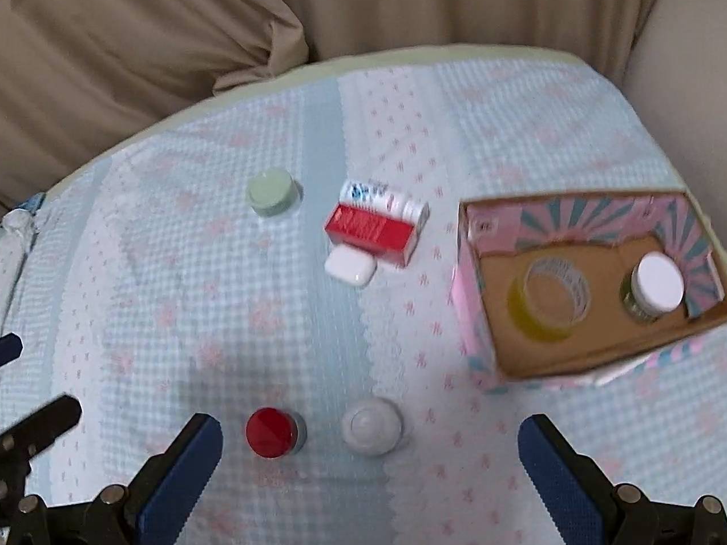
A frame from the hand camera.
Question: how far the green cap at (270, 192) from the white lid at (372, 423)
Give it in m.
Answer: about 0.325 m

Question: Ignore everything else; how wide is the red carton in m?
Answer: about 0.047 m

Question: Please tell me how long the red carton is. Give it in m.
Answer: about 0.108 m

